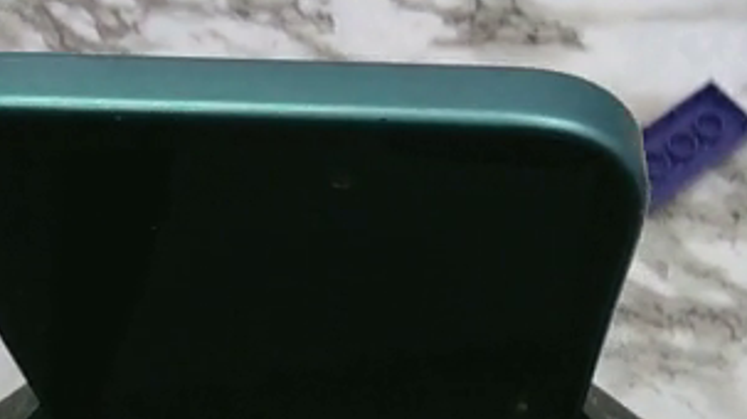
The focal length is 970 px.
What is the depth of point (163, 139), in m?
0.088
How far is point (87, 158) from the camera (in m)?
0.090
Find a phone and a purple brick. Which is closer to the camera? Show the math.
Phone: pixel (302, 299), depth ≈ 10.6 cm
Purple brick: pixel (706, 126), depth ≈ 42.7 cm
Compare the depths: 10.6 < 42.7
Closer: phone
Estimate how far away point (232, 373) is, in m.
0.119
